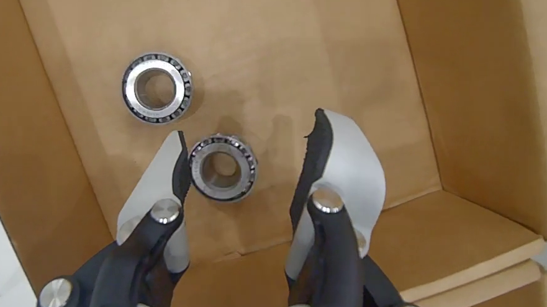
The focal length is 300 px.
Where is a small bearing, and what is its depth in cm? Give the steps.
Location: (151, 103)
Edges: (122, 88), (192, 88)
Size in pixels = 192 − 122 = 70 px
True size ≈ 3.6 cm
Depth = focal length × true size / size in pixels = 300 × 3.6 / 70 = 15.4 cm
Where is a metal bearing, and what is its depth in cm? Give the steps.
Location: (220, 185)
Edges: (223, 134), (223, 201)
Size in pixels = 201 − 134 = 67 px
True size ≈ 3.6 cm
Depth = focal length × true size / size in pixels = 300 × 3.6 / 67 = 16.1 cm
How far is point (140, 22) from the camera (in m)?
0.162
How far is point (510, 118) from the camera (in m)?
0.112
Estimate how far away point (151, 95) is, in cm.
16.6
